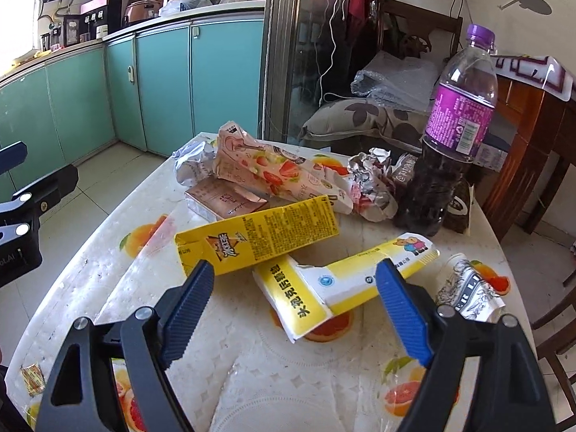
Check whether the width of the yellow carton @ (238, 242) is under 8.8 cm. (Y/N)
Y
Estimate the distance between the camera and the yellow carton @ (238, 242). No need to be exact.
17 cm
